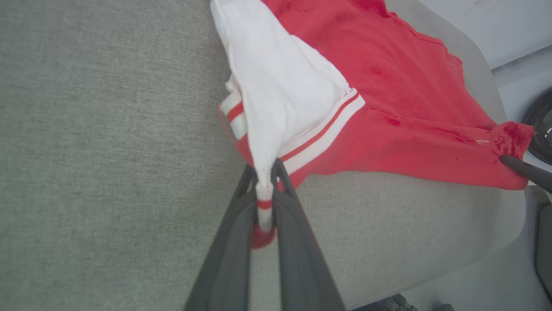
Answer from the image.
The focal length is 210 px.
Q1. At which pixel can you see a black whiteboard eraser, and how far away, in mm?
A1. can't see any black whiteboard eraser

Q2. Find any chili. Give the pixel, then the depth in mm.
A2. not in the image

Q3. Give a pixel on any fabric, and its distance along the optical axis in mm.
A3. <265, 202>, 78 mm

